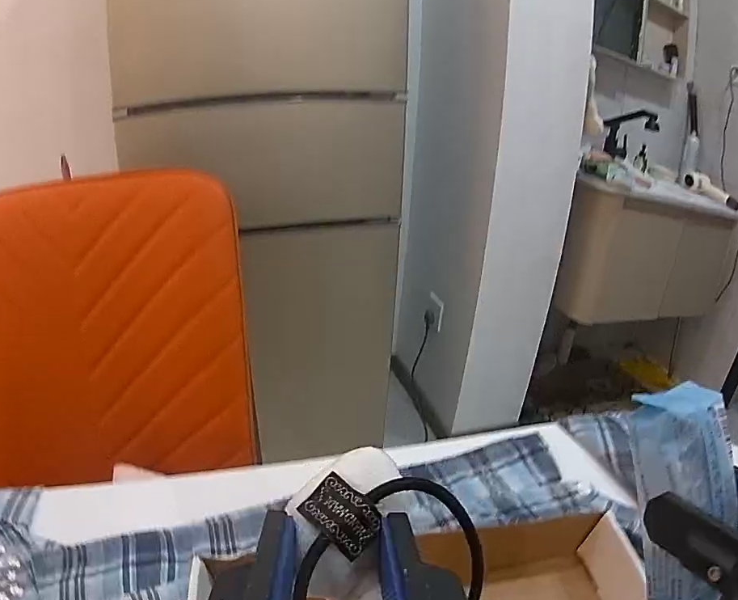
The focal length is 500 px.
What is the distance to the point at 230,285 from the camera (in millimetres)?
450

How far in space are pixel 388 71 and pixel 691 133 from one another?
4.707ft

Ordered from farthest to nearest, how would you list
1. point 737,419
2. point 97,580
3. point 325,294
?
1. point 737,419
2. point 325,294
3. point 97,580

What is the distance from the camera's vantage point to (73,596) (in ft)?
0.684

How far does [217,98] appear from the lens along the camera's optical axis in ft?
2.508

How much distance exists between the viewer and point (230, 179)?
83.1 centimetres

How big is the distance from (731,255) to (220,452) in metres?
1.779

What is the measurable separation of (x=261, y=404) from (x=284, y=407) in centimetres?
5.3

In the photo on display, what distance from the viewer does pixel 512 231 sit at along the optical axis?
1144 mm

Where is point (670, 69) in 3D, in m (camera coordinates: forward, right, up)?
(1.508, 1.150, 0.946)

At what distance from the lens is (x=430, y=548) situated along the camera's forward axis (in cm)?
23.8

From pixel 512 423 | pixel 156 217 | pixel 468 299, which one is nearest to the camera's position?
pixel 156 217

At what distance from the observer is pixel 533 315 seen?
1.278 metres

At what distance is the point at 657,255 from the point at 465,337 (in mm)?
664

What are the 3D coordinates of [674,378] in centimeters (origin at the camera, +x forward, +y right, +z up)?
(185.3, 133.5, -27.1)

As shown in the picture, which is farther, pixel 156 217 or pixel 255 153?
pixel 255 153

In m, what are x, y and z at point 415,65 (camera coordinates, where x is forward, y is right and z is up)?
(1.341, 0.145, 0.695)

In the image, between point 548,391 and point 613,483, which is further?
point 548,391

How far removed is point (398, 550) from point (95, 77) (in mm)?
1369

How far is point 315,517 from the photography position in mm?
110

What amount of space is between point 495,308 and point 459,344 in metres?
0.150

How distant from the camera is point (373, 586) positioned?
10.5 centimetres

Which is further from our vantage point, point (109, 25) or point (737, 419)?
point (737, 419)
